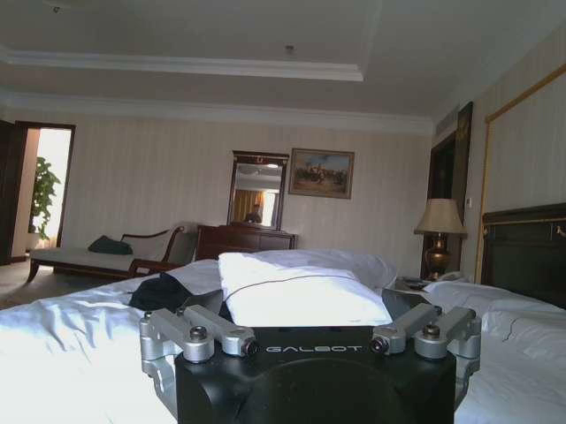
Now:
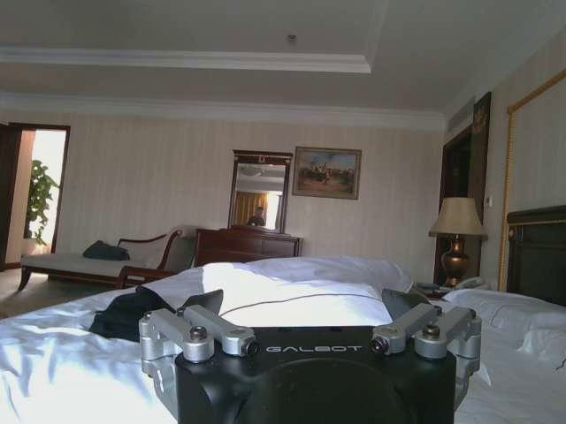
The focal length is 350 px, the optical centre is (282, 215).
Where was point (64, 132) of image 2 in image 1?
[69, 131]
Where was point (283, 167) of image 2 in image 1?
[279, 167]
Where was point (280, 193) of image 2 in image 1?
[276, 191]
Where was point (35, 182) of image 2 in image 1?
[39, 178]
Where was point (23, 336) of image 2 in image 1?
[79, 308]
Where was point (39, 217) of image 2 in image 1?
[42, 213]
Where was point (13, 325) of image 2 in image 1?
[68, 300]
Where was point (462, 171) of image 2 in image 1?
[447, 174]
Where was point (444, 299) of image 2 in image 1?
[424, 290]
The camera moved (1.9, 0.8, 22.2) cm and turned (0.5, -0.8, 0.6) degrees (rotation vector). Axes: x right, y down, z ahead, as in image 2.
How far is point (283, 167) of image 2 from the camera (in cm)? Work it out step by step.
Same point in image 1: (279, 167)
Lens distortion: small
Without the rotation = (279, 167) rotated by (-0.5, 0.8, -0.6) degrees = (283, 170)
Disparity in y = 170 - 167 = 3 px, too small to triangulate
Estimated depth: about 408.3 cm
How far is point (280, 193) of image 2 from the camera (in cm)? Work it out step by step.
Same point in image 1: (276, 191)
Lens distortion: small
Without the rotation = (276, 191) rotated by (-0.5, 0.8, -0.6) degrees = (281, 194)
Disparity in x = 281 - 280 = 1 px, too small to triangulate
Estimated depth: about 407.5 cm
